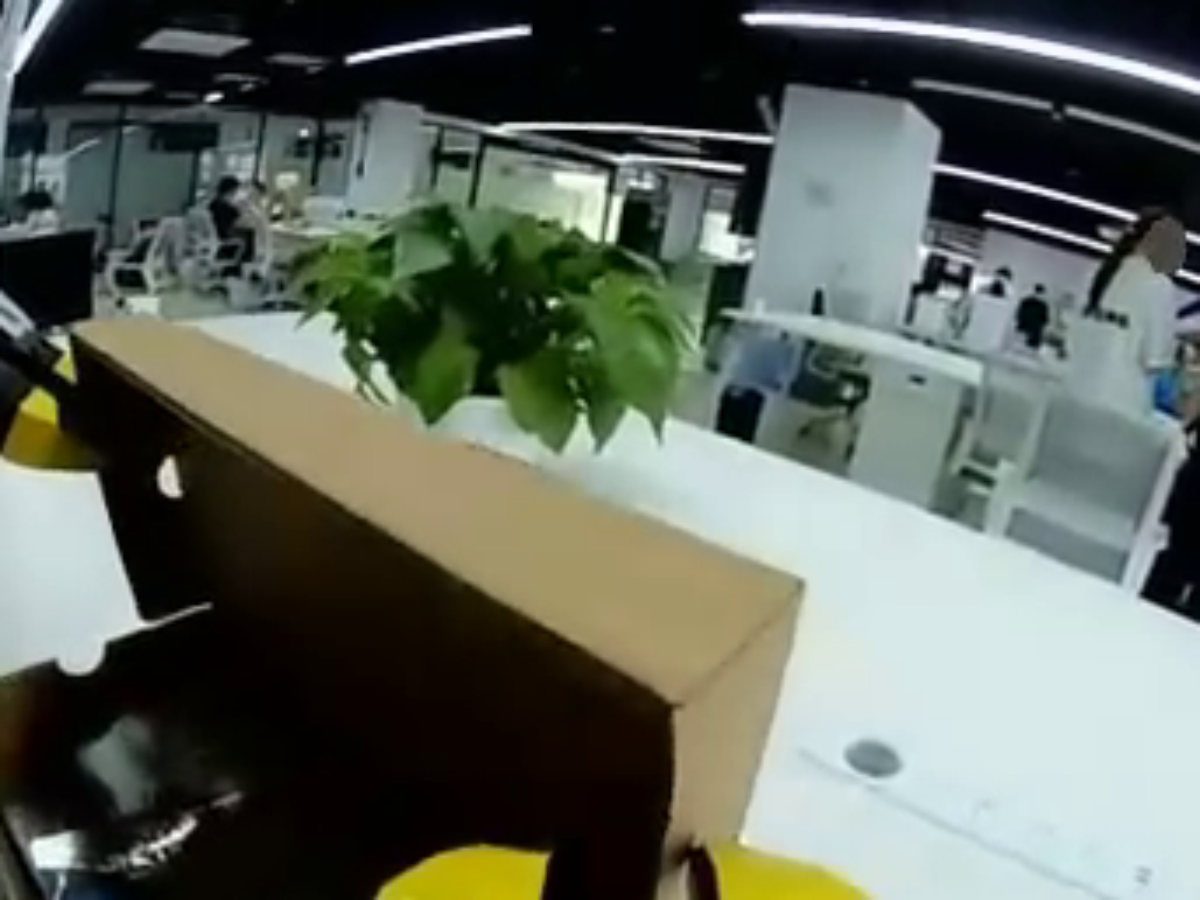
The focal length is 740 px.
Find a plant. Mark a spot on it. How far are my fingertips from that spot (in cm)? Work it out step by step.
Where the fingertips would meet: at (683, 798), depth: about 12.8 cm
Plant: at (505, 306), depth: about 61.2 cm
Forward = object depth - fingertip depth = 61.2 - 12.8 = 48.4 cm
Right of the fingertips: about -11.0 cm
Down from the fingertips: about -21.8 cm
Straight-line distance = sqrt(forward^2 + right^2 + down^2) = sqrt(48.4^2 + (-11.0)^2 + (-21.8)^2) = 54.2 cm
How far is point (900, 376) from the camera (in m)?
3.013
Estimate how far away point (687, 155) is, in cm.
558.8
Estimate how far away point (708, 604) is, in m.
0.107
